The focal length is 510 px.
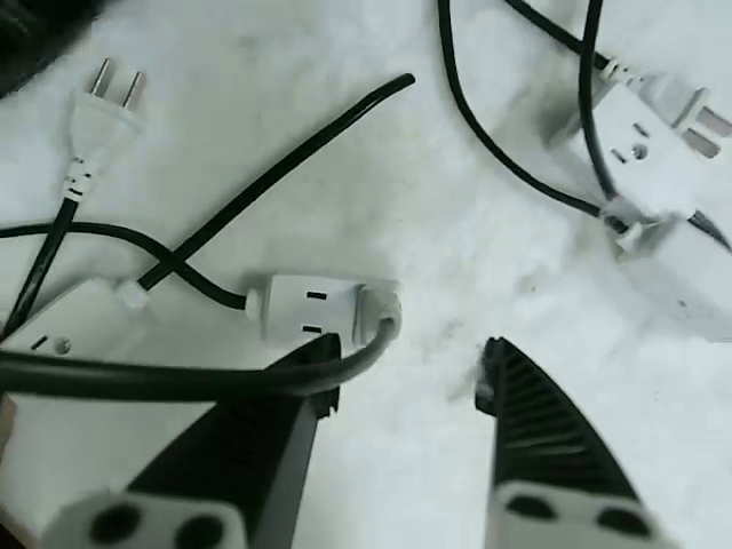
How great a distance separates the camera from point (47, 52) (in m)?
0.180

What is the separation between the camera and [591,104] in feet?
0.579

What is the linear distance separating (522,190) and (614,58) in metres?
0.058

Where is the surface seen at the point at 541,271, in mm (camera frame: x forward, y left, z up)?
(201, -64, 1)

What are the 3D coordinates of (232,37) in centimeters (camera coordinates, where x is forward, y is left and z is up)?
(19.1, 5.3, 8.8)

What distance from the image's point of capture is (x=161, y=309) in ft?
0.640

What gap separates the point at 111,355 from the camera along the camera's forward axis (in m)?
0.192

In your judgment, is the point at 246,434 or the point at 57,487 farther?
the point at 57,487

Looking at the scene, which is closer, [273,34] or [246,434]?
[246,434]

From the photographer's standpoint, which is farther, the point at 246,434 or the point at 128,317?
the point at 128,317

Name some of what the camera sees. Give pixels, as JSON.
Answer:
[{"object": "black cord", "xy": [215, 294]}]

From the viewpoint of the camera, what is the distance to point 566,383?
20.3 cm

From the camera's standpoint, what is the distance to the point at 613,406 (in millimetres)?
204

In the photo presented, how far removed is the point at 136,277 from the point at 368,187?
0.307 feet

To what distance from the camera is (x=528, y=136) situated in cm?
19.8

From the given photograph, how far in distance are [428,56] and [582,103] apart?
59mm

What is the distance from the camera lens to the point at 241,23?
0.627 ft

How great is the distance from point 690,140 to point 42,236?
0.785 ft
